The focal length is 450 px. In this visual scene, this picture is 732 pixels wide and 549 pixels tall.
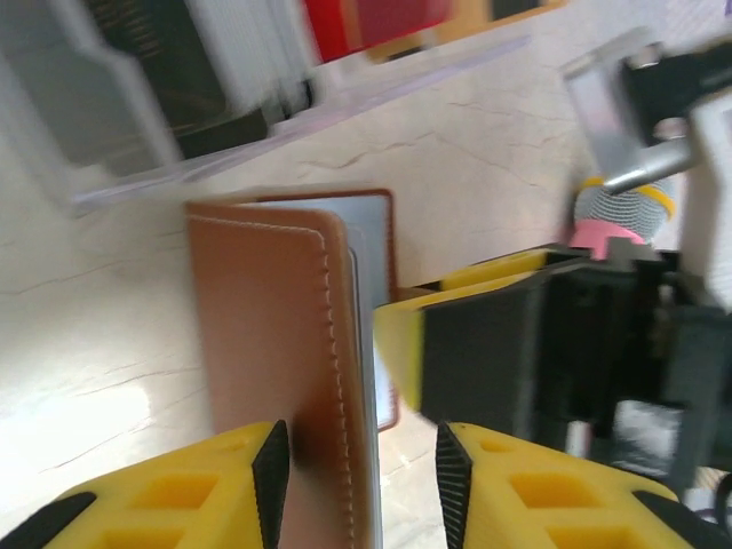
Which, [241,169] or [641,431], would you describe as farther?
[241,169]

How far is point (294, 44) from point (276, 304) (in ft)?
0.173

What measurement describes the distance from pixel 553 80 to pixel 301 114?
0.211 metres

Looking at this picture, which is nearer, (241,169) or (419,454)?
(241,169)

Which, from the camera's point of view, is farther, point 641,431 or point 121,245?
point 121,245

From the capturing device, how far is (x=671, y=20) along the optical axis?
33.7 cm

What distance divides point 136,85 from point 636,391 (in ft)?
0.415

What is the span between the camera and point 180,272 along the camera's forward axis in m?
0.135

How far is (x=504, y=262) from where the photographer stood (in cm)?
17.3

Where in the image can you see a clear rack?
(173, 172)

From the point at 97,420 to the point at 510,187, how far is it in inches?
8.25

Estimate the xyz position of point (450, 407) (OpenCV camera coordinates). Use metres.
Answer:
(0.028, 0.041, 0.139)

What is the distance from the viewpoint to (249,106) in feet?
0.271

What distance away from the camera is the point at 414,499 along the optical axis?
226 millimetres

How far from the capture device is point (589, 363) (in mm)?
122

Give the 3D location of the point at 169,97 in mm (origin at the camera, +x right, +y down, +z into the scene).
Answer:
(-35, -33, 82)

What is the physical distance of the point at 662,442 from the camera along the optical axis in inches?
3.97

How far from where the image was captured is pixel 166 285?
133mm
